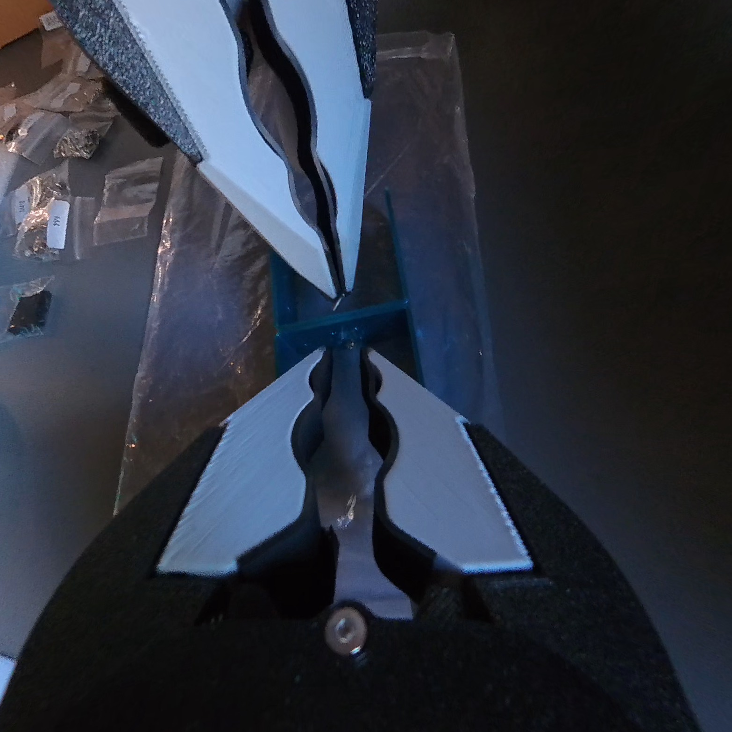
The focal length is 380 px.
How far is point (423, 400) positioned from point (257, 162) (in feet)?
0.295

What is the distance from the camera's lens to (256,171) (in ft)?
0.396

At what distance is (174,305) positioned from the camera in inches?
7.95

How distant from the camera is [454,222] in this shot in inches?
7.28

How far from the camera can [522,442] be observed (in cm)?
14.6

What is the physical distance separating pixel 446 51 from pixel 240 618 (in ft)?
0.910

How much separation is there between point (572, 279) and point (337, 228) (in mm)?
101

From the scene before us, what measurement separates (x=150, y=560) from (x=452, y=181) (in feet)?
0.647

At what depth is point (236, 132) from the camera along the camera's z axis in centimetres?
11.5

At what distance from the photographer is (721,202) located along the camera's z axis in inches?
6.43

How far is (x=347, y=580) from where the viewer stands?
0.140m

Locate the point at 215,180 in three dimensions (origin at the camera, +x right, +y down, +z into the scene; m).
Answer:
(-0.047, -0.057, 0.119)

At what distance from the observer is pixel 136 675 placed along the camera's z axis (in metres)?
0.044

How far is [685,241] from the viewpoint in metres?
0.161

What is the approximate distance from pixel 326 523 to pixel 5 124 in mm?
376

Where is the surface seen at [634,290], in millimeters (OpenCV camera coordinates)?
(107, -30, 158)

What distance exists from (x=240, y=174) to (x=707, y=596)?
199mm

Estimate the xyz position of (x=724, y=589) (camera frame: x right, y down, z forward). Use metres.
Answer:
(0.113, 0.072, 0.120)
